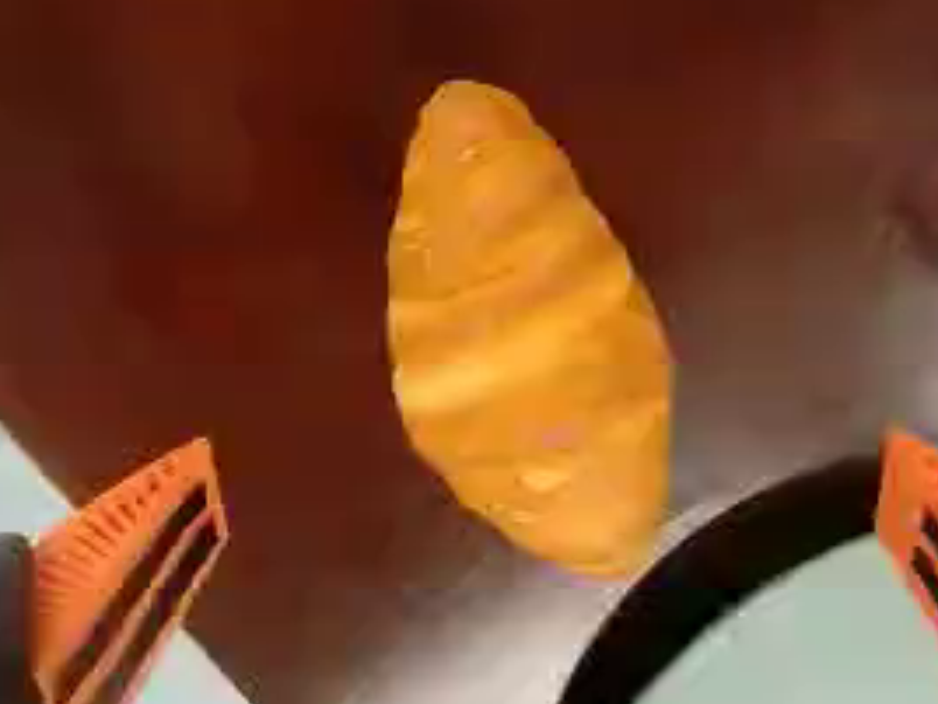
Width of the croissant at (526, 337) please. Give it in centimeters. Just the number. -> 6.4
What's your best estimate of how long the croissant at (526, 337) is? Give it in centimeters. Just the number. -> 10.9
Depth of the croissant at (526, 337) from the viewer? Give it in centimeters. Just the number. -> 18.6
